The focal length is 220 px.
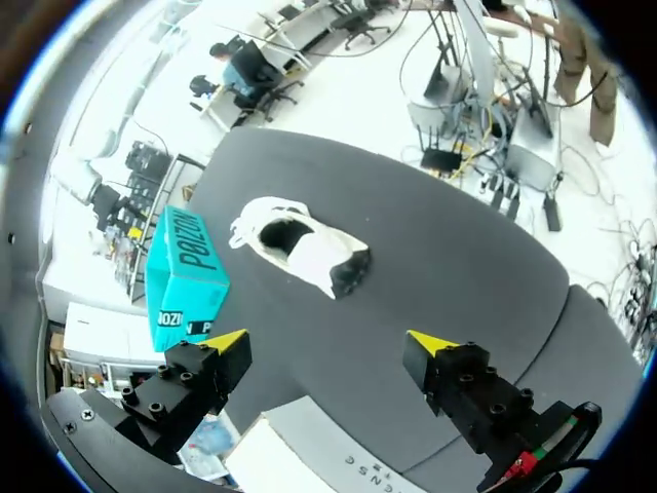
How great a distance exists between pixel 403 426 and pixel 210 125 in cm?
348.1

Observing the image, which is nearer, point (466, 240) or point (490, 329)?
point (490, 329)

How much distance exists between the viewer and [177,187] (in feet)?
8.470

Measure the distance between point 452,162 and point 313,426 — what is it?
3.621 feet

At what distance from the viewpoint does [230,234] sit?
21.42 inches

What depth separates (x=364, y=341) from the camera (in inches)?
11.19

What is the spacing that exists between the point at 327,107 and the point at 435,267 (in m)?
1.988

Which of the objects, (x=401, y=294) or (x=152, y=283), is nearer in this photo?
(x=401, y=294)

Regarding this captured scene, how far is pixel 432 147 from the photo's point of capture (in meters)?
0.941

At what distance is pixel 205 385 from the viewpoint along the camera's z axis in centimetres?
6.1

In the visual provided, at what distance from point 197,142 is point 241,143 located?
8.476ft

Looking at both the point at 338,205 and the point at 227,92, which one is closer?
the point at 338,205

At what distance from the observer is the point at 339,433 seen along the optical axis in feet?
0.802

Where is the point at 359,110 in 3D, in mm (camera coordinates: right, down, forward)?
(247, -1142, 1469)

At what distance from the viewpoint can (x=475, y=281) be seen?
0.223 metres

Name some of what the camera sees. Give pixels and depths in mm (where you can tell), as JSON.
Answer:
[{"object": "shoe", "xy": [303, 244]}, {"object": "teal box", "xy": [186, 272], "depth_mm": 402}]

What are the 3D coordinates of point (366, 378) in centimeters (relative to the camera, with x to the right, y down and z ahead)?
(5.3, 17.8, 26.6)

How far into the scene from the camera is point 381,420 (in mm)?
235
